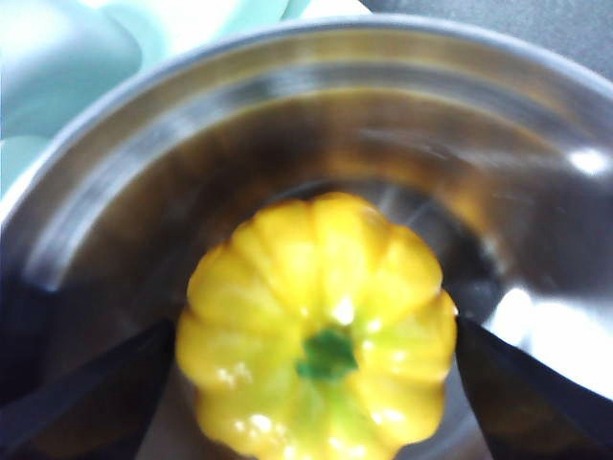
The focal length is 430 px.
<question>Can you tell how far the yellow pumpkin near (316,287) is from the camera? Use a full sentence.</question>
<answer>The yellow pumpkin near (316,287) has a depth from the camera of 0.100 meters.</answer>
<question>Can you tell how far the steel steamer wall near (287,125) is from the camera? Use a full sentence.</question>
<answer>The steel steamer wall near (287,125) has a depth from the camera of 0.103 meters.</answer>
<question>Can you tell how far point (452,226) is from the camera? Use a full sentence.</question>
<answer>Point (452,226) has a depth from the camera of 0.147 meters.</answer>
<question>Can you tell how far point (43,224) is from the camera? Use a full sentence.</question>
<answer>Point (43,224) has a depth from the camera of 0.081 meters.</answer>
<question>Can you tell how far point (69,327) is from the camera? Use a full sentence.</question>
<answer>Point (69,327) has a depth from the camera of 0.099 meters.</answer>
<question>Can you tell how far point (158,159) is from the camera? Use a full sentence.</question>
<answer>Point (158,159) has a depth from the camera of 0.093 meters.</answer>
